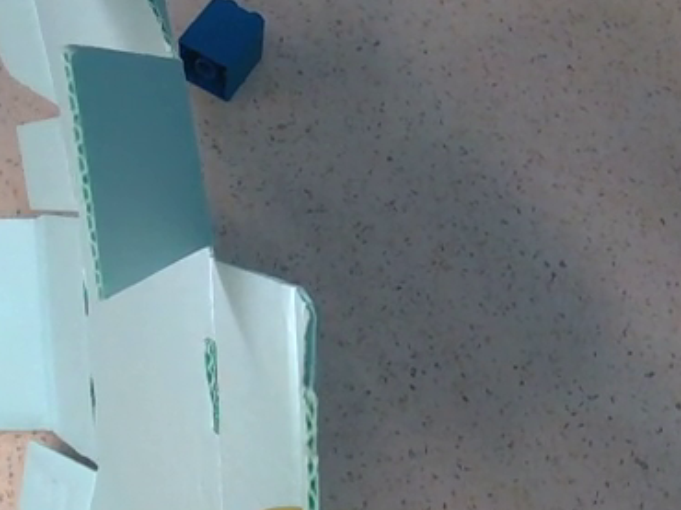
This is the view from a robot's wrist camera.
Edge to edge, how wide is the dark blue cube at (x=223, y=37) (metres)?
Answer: about 0.041 metres
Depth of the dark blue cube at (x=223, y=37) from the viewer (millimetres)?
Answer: about 386 millimetres
